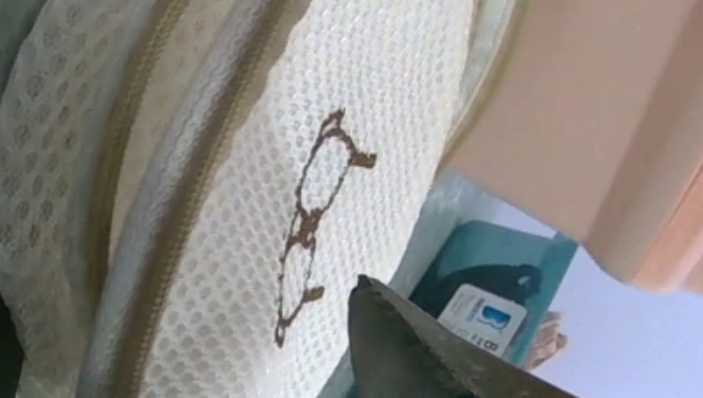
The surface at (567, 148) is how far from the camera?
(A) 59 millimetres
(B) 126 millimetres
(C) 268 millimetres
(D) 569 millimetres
(C) 268 millimetres
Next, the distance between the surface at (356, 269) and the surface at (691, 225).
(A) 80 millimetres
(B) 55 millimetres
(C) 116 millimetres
(C) 116 millimetres
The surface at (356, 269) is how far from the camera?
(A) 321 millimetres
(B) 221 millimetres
(B) 221 millimetres
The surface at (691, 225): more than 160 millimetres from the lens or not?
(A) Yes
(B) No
(A) Yes
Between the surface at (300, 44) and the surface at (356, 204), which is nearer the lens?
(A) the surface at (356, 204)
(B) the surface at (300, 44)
(B) the surface at (300, 44)
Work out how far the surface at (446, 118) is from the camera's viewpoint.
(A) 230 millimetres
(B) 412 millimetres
(A) 230 millimetres
